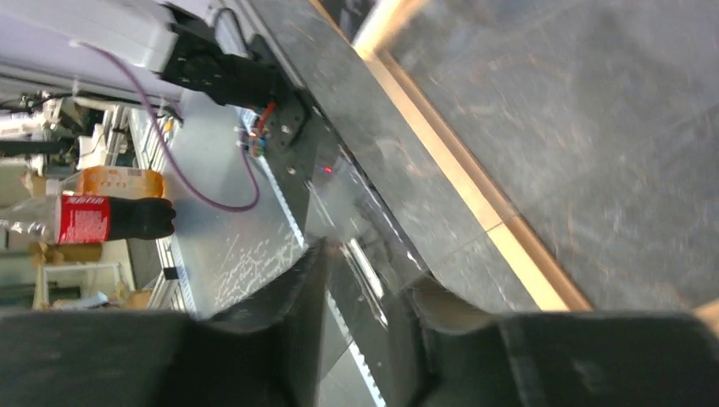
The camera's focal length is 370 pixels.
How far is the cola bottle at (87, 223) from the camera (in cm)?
67.7
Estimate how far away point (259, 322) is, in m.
0.07
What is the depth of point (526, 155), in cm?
25.7
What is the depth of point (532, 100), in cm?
25.5
